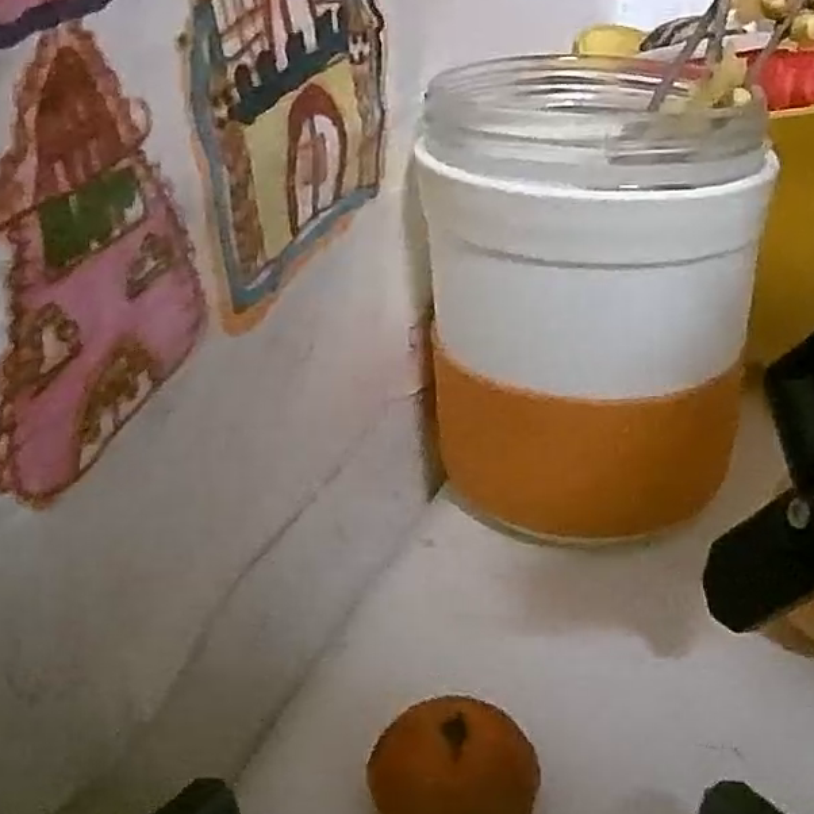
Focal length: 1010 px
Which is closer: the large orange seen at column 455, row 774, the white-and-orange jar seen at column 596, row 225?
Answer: Between the large orange seen at column 455, row 774 and the white-and-orange jar seen at column 596, row 225, the lens is nearest to the large orange.
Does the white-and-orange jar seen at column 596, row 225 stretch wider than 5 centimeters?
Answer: yes
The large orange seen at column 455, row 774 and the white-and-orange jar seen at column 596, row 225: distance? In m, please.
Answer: Measured in 3D, the distance from the large orange seen at column 455, row 774 to the white-and-orange jar seen at column 596, row 225 is 0.110 meters.
